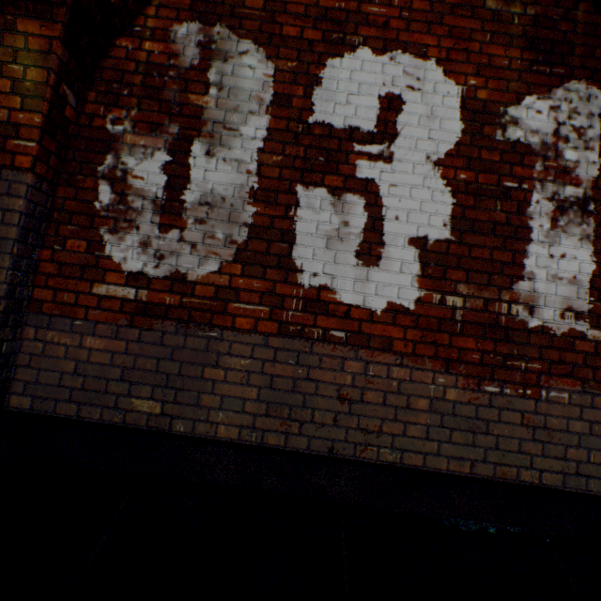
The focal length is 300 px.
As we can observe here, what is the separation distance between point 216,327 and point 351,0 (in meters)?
2.65

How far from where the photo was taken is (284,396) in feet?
6.71

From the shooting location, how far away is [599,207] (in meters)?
2.18

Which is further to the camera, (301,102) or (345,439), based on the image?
(301,102)

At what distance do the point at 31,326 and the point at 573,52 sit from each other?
4417 millimetres

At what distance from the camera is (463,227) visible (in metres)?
2.15

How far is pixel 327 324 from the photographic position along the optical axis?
2.09 m

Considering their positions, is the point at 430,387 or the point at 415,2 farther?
the point at 415,2

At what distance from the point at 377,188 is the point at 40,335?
2558 mm

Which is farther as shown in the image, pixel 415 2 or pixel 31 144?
pixel 415 2

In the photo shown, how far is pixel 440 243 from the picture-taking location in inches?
84.3

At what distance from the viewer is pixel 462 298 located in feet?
6.93

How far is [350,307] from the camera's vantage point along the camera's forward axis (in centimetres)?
210

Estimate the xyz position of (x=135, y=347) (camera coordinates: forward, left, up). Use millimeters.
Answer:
(2057, 1128, -325)

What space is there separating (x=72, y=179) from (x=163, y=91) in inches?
36.1

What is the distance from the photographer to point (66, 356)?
205cm

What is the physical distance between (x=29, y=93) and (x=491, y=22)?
330 centimetres

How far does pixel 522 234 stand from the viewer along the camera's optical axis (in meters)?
2.15

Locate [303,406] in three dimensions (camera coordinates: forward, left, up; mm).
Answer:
(2041, -22, -718)

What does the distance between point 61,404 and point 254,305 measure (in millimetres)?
1452

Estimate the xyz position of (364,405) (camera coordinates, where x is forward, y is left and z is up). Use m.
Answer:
(2.05, -0.44, -0.71)
